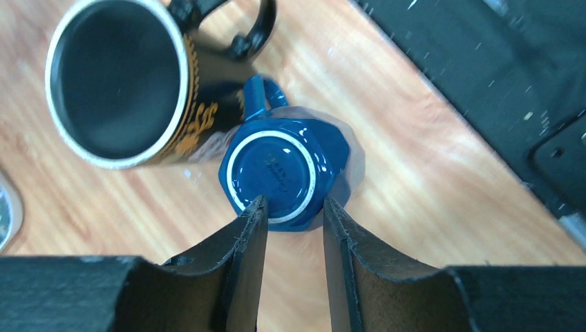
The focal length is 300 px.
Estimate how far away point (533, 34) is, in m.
0.204
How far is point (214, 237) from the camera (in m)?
0.094
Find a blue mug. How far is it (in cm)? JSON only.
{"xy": [294, 162], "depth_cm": 14.8}
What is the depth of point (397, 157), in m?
0.238
